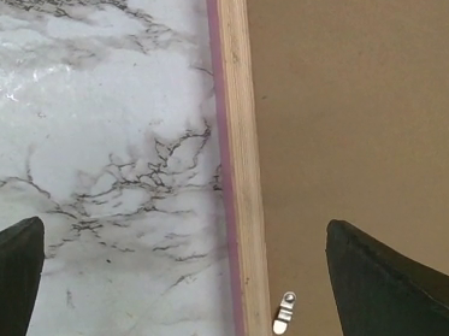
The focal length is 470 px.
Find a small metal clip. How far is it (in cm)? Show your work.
Pixel: (283, 318)
Edges: (277, 334), (292, 292)
Size in pixels = √((292 - 277)² + (334 - 292)²) = 45 px
Actual size ≈ 2.5 cm
Distance = focal length · actual size / size in pixels = 470 · 2.5 / 45 = 26.1 cm
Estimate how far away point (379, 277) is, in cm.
10.4
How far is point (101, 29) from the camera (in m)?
0.237
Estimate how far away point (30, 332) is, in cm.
24.3
